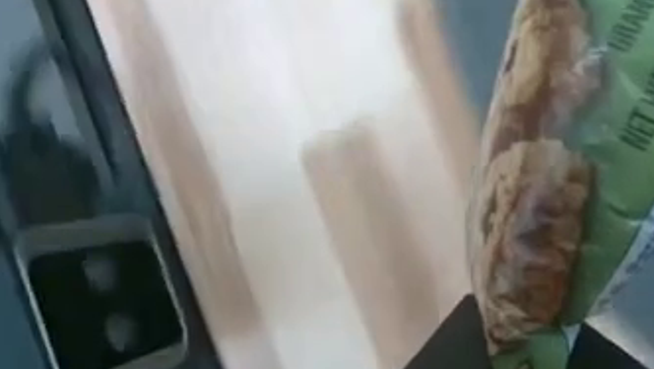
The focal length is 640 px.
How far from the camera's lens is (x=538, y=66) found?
0.08 meters

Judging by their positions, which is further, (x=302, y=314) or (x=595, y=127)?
(x=302, y=314)

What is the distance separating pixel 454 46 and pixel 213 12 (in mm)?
80

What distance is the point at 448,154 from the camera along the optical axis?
0.17 meters

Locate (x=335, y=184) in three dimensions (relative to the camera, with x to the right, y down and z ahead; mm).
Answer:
(3, 0, 189)

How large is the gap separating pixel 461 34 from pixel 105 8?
125 millimetres

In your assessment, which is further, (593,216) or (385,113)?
(385,113)

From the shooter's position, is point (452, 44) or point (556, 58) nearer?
point (556, 58)

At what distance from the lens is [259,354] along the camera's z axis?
0.20m

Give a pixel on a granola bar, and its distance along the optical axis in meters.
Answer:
[609, 127], 0.069 meters

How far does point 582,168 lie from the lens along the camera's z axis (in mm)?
71

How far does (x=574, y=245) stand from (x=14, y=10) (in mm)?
230

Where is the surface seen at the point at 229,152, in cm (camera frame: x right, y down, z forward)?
(-2.9, -1.0, 20.7)

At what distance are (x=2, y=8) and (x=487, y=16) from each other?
17.6 cm

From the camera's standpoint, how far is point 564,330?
75mm

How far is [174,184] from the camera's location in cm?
21.8

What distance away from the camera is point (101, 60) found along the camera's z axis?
0.23 metres

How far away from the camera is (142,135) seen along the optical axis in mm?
223
